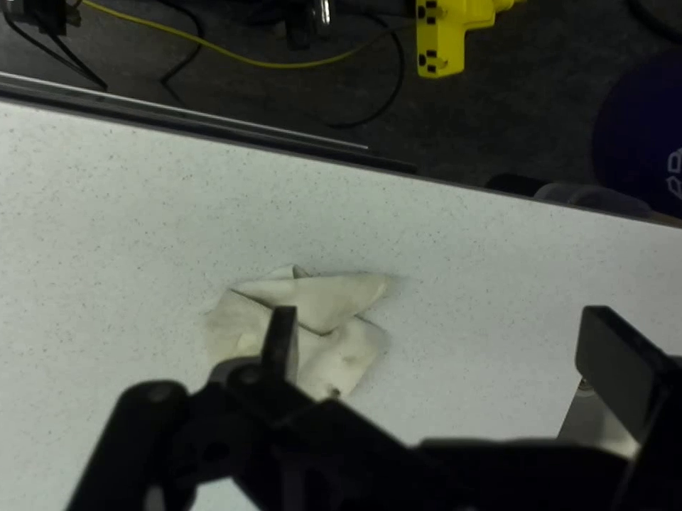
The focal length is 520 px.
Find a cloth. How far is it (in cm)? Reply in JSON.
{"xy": [340, 341], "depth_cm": 47.7}
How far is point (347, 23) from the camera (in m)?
1.236
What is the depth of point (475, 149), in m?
1.435
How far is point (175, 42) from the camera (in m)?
1.160
